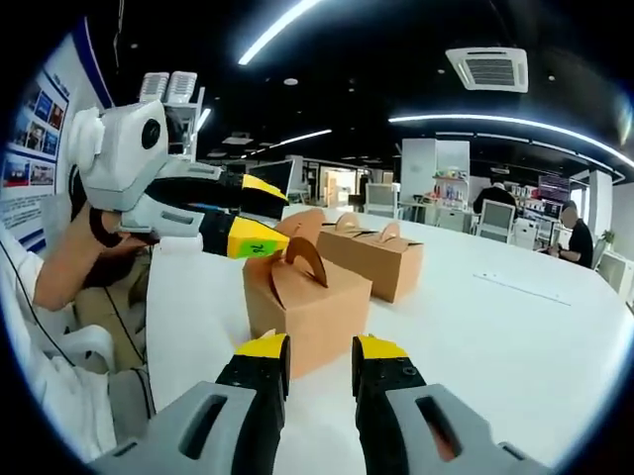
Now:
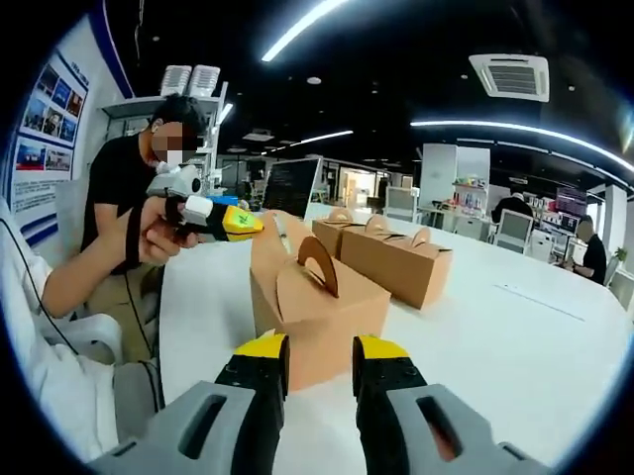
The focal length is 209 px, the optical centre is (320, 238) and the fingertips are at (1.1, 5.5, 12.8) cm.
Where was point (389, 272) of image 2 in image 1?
[361, 267]
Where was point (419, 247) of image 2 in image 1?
[388, 242]
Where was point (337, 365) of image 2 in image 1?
[323, 355]
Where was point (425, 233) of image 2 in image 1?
[394, 227]
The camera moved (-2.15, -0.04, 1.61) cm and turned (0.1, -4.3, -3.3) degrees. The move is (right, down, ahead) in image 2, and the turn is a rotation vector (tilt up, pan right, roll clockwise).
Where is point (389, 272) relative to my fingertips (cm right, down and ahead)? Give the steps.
Match in image 1: (361, 267)
Lens distortion: too large to triangulate
Depth by eye: about 32.5 cm
Right of the camera: about 11.3 cm
Down from the camera: about 5.5 cm
Offset = (right, down, depth) - fingertips = (11.3, 5.5, 32.5) - (1.1, 5.5, 12.8) = (10.2, 0.0, 19.7) cm
Is that point where the fingertips would close? no
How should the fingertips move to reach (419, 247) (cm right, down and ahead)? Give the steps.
Match in image 1: (388, 242)
Lens distortion: too large to triangulate
Depth by eye: about 30.5 cm
Right of the camera: about 15.7 cm
Down from the camera: about 1.4 cm
Offset = (right, down, depth) - fingertips = (15.7, 1.4, 30.5) - (1.1, 5.5, 12.8) = (14.6, -4.1, 17.7) cm
Is that point where the fingertips would close? no
